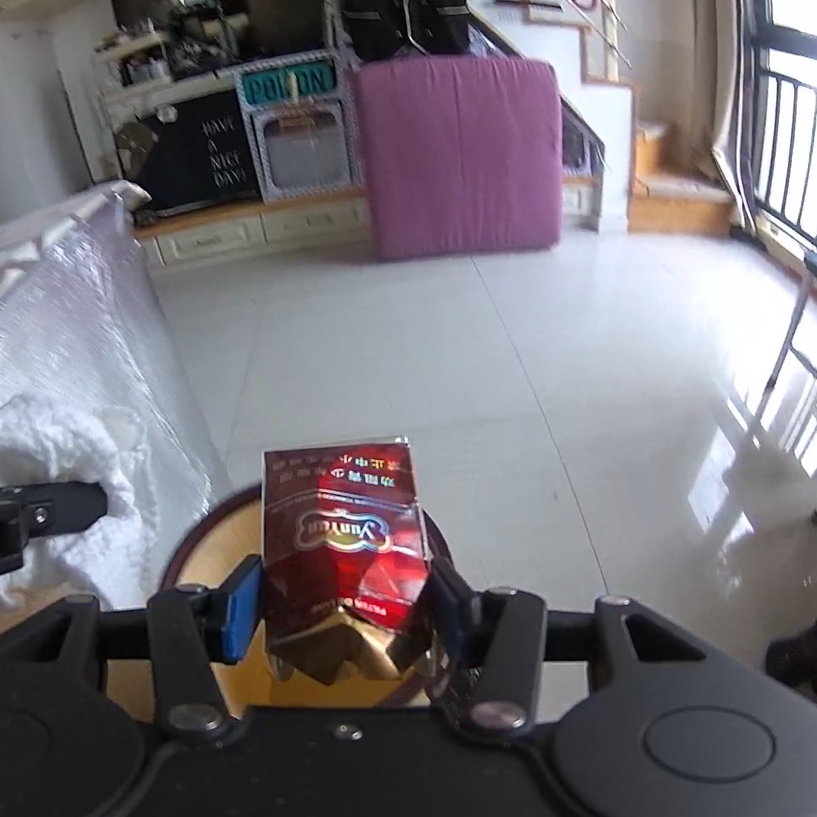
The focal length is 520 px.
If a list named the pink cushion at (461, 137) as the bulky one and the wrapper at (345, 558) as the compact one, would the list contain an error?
No
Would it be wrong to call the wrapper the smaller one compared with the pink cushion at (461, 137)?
No
